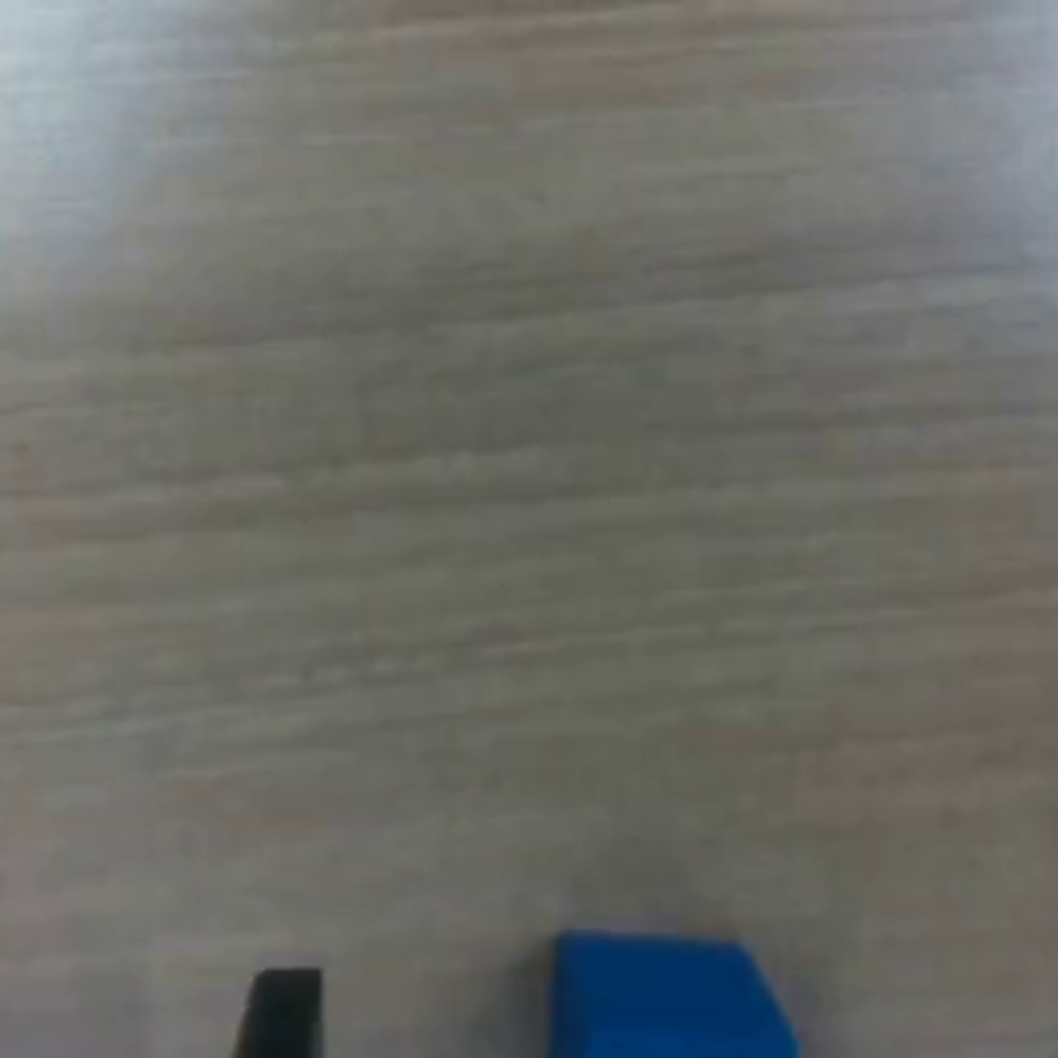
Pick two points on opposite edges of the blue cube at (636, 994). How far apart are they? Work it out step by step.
Real span ~ 2.9 cm
Opposite edges: (549, 994), (772, 994)
Apparent span = 772 - 549 = 223 px
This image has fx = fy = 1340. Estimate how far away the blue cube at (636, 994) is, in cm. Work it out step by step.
Distance from the camera = focal length * real span / apparent span = 1340 * 2.9 / 223 = 17.4 cm
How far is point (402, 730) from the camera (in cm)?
17.9
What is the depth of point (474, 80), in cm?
17.1
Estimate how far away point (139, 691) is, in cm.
17.7
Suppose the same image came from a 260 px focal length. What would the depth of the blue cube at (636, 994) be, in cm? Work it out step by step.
Distance from the camera = focal length * real span / apparent span = 260 * 2.9 / 223 = 3.4 cm
